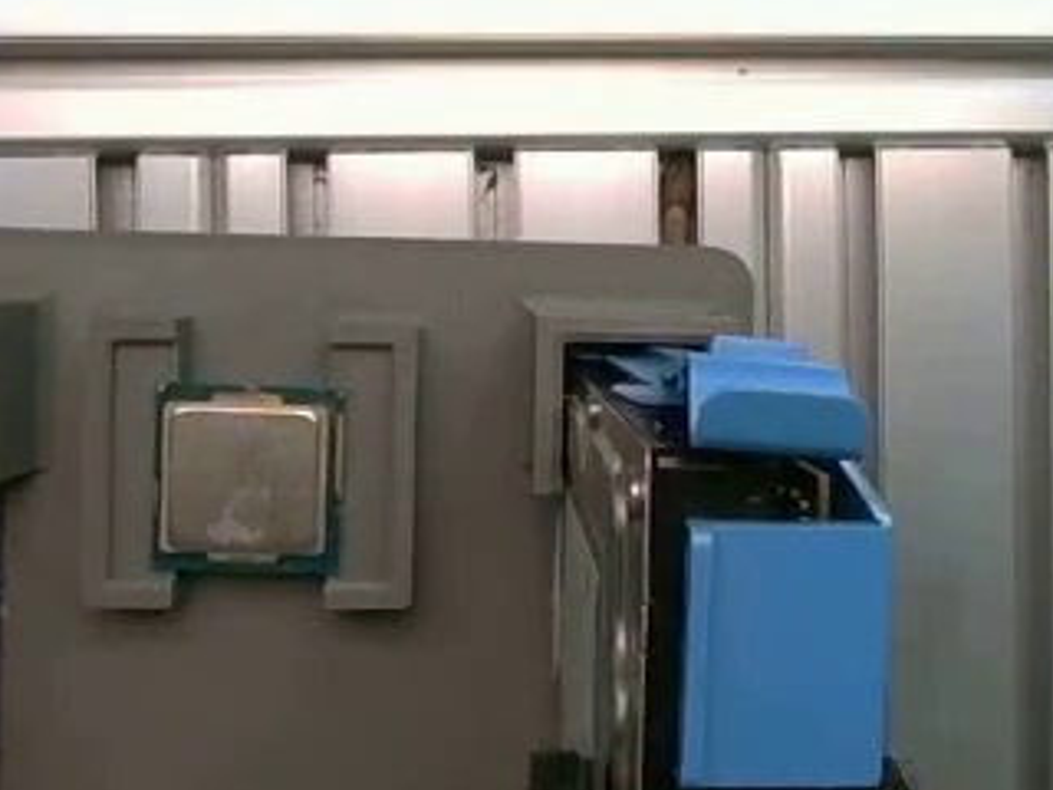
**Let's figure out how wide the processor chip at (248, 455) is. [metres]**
0.035 m

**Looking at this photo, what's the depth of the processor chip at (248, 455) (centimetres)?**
25.8 cm

